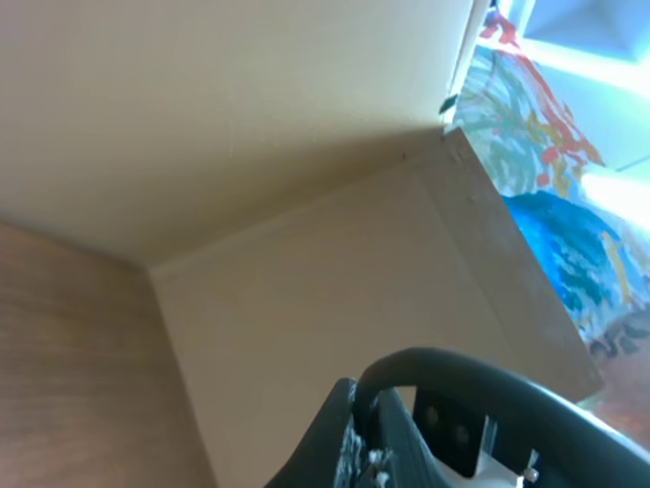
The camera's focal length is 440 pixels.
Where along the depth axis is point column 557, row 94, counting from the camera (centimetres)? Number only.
260
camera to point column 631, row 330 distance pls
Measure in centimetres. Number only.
224
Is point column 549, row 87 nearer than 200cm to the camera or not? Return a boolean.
False
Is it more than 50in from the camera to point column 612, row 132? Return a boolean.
True
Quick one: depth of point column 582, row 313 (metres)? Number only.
2.34
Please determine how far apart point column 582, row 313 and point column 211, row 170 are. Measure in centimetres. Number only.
234
